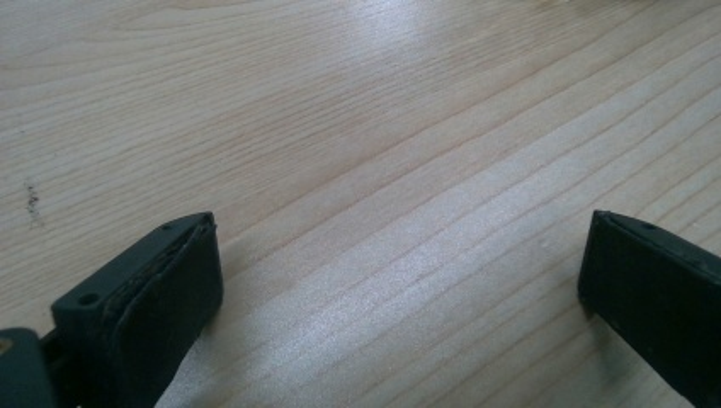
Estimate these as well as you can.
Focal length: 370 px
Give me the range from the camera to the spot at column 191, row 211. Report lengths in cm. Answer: roughly 11.1 cm
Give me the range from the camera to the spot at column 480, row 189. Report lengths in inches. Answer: roughly 4.5 in
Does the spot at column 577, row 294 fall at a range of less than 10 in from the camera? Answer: yes
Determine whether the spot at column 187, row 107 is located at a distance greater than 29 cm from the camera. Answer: no
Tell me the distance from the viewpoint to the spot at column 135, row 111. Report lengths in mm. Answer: roughly 126 mm
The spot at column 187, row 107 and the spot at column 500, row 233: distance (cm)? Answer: roughly 11.1 cm
